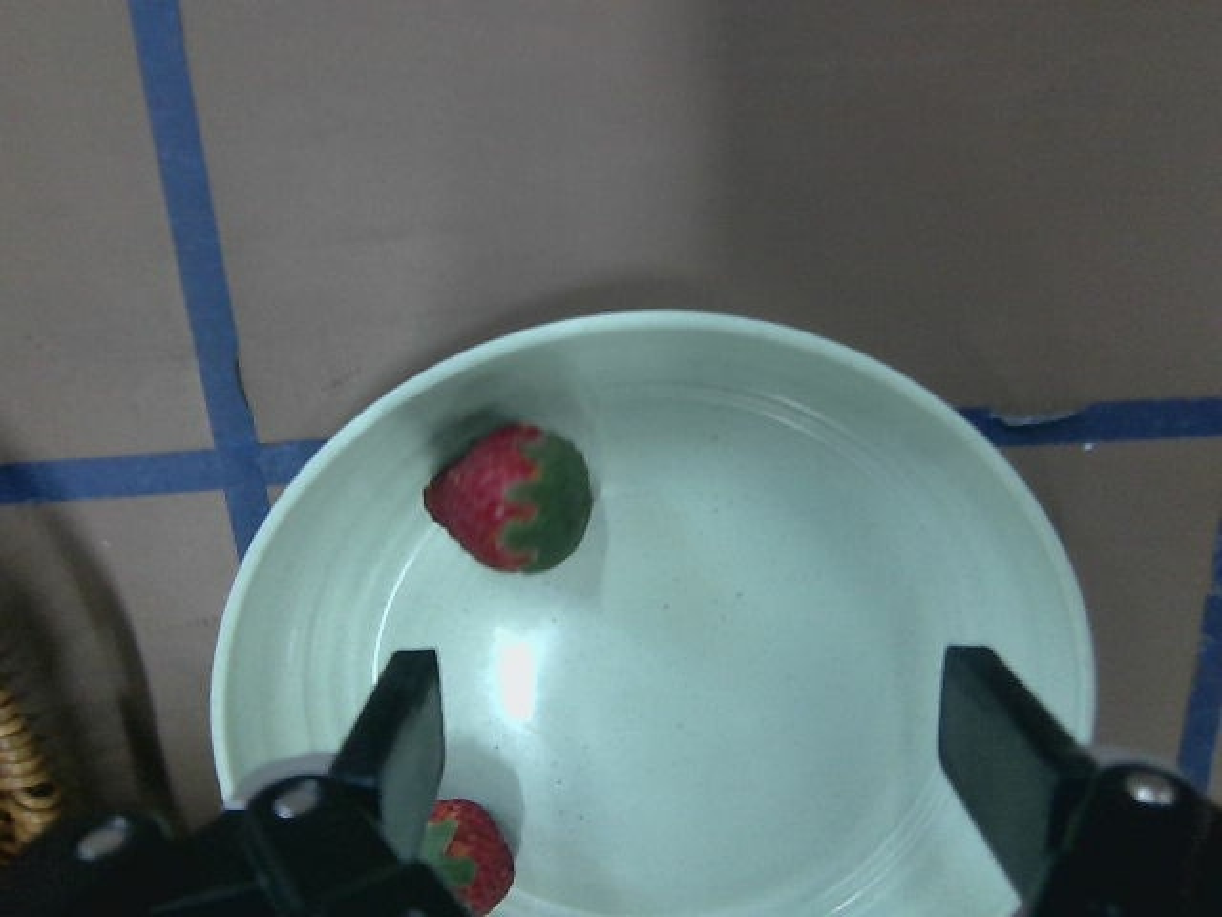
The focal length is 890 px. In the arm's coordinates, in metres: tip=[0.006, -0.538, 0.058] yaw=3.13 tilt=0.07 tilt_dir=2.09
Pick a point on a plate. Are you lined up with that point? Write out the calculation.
Plate: pixel (694, 707)
Spot straight below the gripper: (672, 564)
Gap right in the picture ~ 0.005 m
Gap up in the picture ~ -0.039 m
Picture right, in the arm's axes = (cos(yaw), sin(yaw)) = (cos(3.13), sin(3.13)) = (-1.000, 0.012)
Picture up, in the arm's axes = (-sin(yaw), cos(yaw)) = (-0.012, -1.000)
Move = gap right * picture right + gap up * picture up = 0.005 * (-1.000, 0.012) + (-0.039) * (-0.012, -1.000) = (-0.005, 0.039) m
Goal = tip + move = (0.006, -0.538) + (-0.005, 0.039) = (0.001, -0.499) m
Distance to move = sqrt((-0.005)**2 + 0.039**2) = 0.039 m
Lined up (within 0.02 m)? 0.039 >= 0.02, so no
